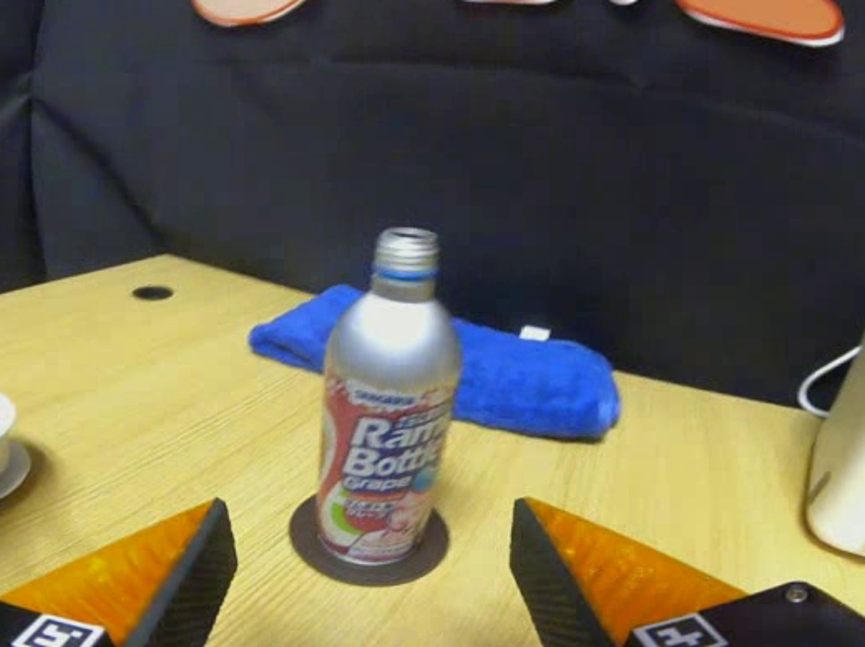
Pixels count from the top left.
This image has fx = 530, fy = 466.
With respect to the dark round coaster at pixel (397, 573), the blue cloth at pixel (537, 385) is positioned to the right in the frame.
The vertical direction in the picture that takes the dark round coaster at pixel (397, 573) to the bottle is up.
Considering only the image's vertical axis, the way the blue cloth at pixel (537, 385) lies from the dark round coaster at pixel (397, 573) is up.
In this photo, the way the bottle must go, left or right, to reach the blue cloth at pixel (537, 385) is right.
